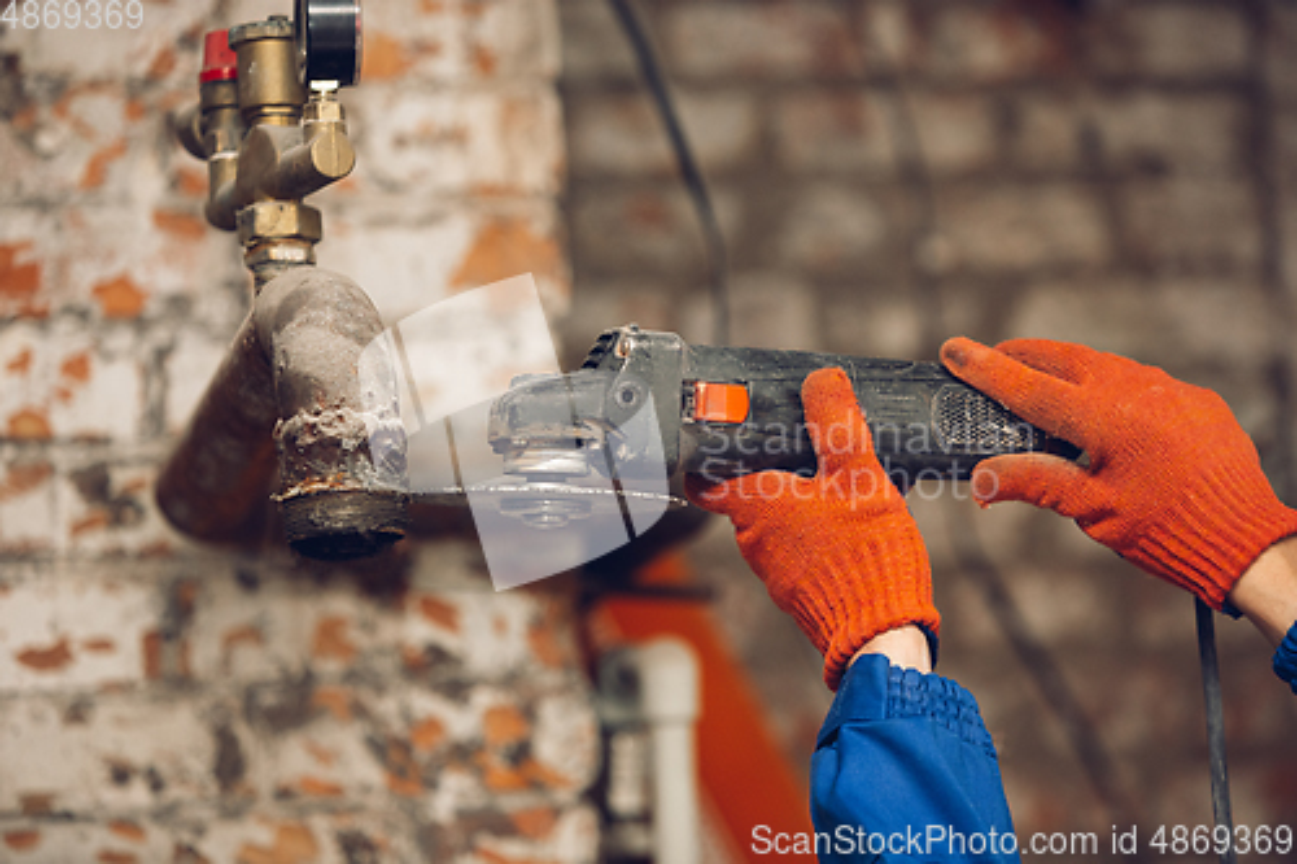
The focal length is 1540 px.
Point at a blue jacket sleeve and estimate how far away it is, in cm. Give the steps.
Pixel: (906, 774)
Opposite edges: (841, 686), (974, 860)
Size in the image = √((974 - 841)² + (860 - 686)²) = 219 px
Real size ≈ 10.5 cm
Depth = focal length × real size / size in the image = 1540 × 10.5 / 219 = 73.8 cm
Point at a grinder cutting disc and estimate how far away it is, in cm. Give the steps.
Pixel: (551, 502)
Opposite edges: (416, 496), (686, 504)
Size in the image = √((686 - 416)² + (504 - 496)²) = 270 px
Real size ≈ 12.5 cm
Depth = focal length × real size / size in the image = 1540 × 12.5 / 270 = 71.3 cm
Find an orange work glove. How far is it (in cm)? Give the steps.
Pixel: (831, 533)
Opposite edges: (802, 385), (870, 639)
Size in the image = √((870 - 802)² + (639 - 385)²) = 263 px
Real size ≈ 13.8 cm
Depth = focal length × real size / size in the image = 1540 × 13.8 / 263 = 80.8 cm
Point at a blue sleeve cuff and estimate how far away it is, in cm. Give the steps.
Pixel: (904, 701)
Opposite edges: (839, 688), (979, 714)
Size in the image = √((979 - 839)² + (714 - 688)²) = 142 px
Real size ≈ 7.0 cm
Depth = focal length × real size / size in the image = 1540 × 7.0 / 142 = 75.9 cm
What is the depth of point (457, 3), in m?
1.069
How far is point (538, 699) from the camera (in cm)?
103.4
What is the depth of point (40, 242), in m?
1.032
